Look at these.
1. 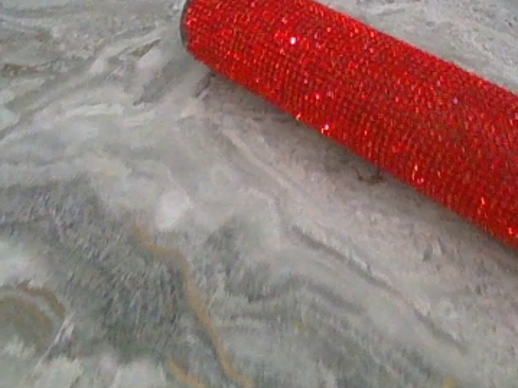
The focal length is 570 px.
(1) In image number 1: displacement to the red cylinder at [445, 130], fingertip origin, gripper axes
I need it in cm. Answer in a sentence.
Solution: The move is 4.8 centimeters right, 0.5 centimeters up and 7.2 centimeters forward.
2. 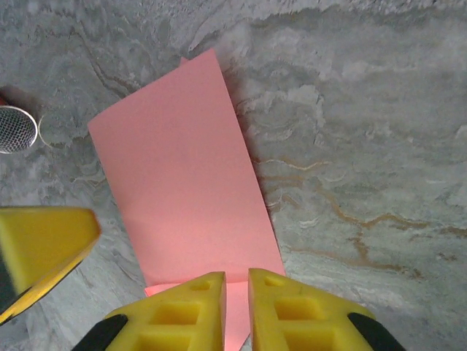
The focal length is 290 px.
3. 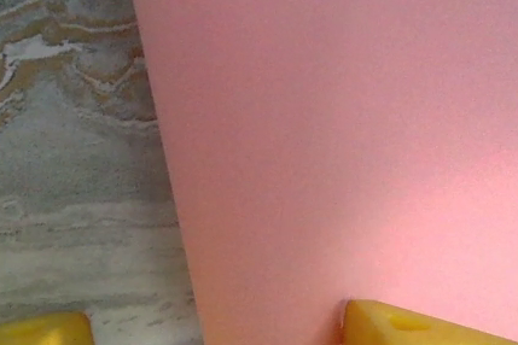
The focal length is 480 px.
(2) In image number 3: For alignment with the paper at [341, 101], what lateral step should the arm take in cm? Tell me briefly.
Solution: 2.5 centimeters right.
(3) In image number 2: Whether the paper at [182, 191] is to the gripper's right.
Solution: no
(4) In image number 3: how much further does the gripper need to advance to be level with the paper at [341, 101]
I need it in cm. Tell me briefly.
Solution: Around 1.7 centimeters to go.
